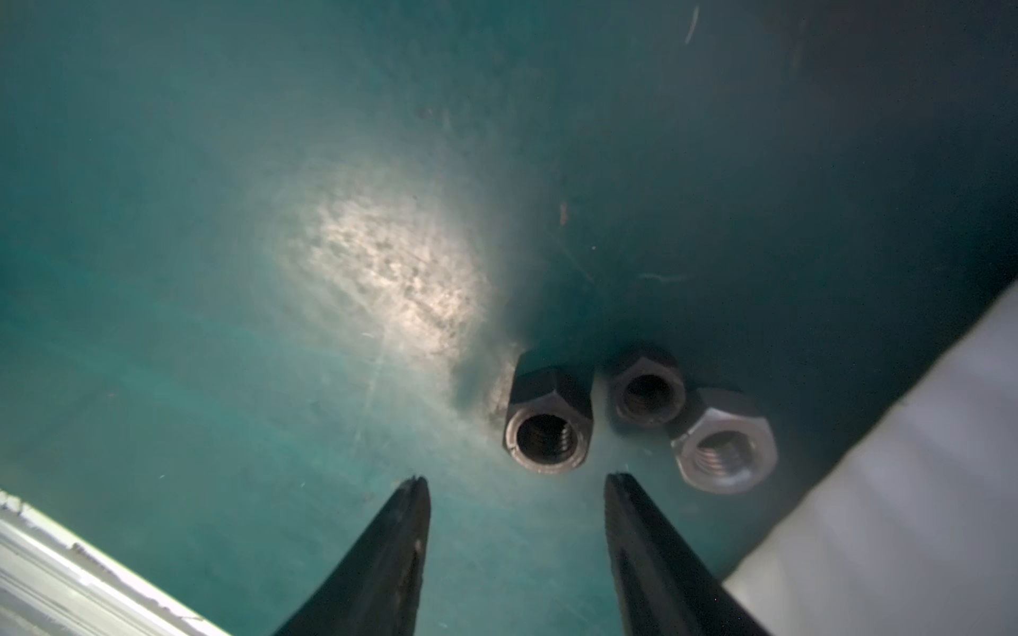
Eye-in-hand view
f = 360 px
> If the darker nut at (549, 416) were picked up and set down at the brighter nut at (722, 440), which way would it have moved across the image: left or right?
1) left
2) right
2)
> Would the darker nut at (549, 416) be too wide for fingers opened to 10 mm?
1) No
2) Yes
2)
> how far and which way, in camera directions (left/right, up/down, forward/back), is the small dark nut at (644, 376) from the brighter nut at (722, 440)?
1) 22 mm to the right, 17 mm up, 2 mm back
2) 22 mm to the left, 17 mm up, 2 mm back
2)
